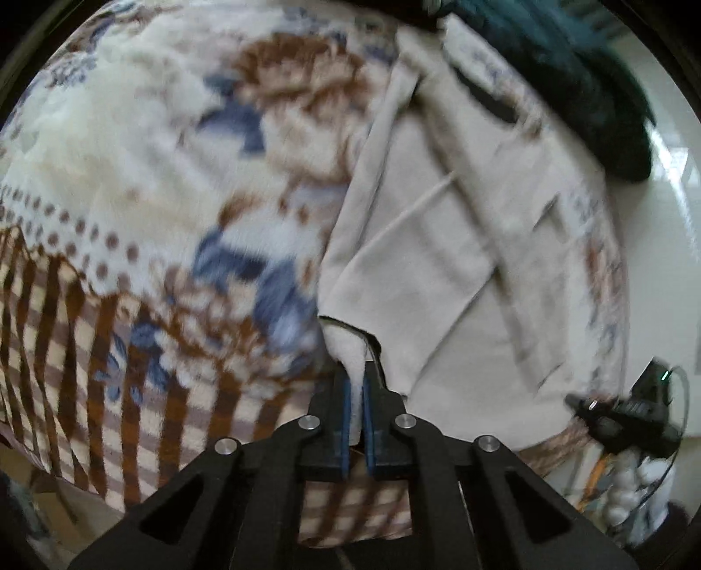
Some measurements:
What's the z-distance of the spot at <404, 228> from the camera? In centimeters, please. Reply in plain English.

It's about 17.2 centimeters away.

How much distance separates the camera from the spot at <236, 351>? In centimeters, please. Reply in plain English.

That's 12.2 centimeters.

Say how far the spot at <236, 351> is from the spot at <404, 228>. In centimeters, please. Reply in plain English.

I get 12.7 centimeters.

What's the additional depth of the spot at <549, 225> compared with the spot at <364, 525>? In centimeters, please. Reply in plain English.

The spot at <549, 225> sits 12.1 centimeters further back.

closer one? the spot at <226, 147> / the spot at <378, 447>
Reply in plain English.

Closer: the spot at <378, 447>

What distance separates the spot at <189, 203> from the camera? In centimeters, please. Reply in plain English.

About 12.2 centimeters.

